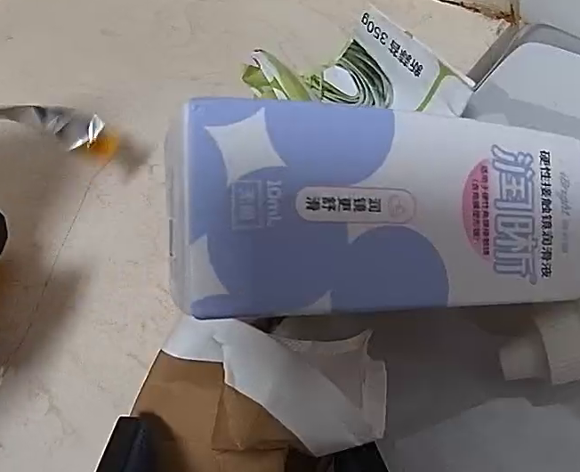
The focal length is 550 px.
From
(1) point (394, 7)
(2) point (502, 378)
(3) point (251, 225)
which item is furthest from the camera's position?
(1) point (394, 7)

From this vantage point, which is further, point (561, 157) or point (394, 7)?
point (394, 7)

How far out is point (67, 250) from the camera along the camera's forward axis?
0.187 meters

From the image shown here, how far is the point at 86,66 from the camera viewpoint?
0.849 feet

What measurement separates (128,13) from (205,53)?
82 mm

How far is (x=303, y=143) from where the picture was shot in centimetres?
8.6

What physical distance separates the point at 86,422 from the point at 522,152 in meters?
0.134

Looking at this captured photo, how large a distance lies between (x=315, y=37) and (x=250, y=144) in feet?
0.490

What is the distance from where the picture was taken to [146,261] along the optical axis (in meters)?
0.174

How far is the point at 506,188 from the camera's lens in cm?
9.5

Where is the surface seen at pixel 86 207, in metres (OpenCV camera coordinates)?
(-0.076, -0.012, 0.197)

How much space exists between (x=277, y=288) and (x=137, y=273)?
9.8 cm

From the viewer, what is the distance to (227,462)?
96 mm

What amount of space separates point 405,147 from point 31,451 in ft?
0.451

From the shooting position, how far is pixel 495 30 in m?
0.191

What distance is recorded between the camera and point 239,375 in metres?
0.096

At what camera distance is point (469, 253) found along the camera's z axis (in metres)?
0.094

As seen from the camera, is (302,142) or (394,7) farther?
(394,7)

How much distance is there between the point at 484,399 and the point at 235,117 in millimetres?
89

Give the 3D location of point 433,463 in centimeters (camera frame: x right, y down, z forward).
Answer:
(3.5, 5.2, 11.8)

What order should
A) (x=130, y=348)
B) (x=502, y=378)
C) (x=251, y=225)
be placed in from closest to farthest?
(x=251, y=225) → (x=502, y=378) → (x=130, y=348)

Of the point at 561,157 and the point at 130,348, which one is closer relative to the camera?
the point at 561,157

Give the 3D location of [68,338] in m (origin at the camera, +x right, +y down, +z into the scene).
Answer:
(-0.072, 0.032, 0.165)
